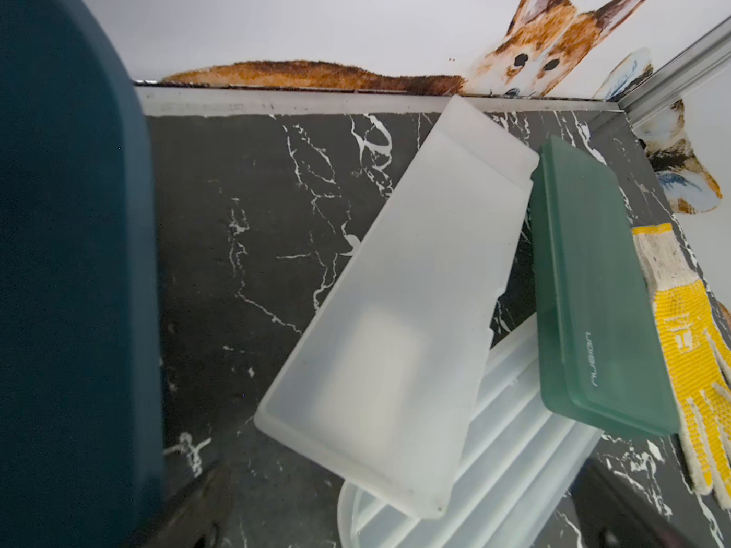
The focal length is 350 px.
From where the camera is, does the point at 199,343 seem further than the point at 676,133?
No

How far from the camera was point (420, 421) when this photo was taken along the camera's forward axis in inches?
4.71

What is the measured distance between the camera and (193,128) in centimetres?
17.2

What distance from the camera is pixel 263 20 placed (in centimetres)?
18.1

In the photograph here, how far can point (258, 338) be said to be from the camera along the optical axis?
15.4 centimetres

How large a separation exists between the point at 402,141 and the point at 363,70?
50 millimetres

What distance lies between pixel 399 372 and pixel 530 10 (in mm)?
262

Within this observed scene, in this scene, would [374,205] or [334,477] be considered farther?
[374,205]

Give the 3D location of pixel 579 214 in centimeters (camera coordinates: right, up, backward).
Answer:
(14.1, 3.6, -21.4)

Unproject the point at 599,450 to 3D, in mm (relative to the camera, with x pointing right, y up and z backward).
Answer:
(155, -109, -213)

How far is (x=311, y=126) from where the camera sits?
7.83 inches

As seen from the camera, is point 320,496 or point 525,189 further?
point 525,189

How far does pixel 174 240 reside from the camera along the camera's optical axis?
153 millimetres

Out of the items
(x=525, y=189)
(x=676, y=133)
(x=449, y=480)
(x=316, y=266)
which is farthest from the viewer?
(x=676, y=133)

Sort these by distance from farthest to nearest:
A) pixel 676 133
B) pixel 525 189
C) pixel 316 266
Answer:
pixel 676 133 > pixel 525 189 > pixel 316 266

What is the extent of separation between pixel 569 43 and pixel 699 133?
0.257m

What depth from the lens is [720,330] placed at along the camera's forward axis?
0.336 metres

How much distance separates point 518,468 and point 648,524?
119mm

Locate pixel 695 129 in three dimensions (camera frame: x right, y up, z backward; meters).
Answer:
(0.414, 0.170, -0.393)

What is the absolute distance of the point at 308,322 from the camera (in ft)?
0.541

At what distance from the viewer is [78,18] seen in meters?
0.090

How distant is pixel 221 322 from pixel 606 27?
382 millimetres

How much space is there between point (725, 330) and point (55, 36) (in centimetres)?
54.5
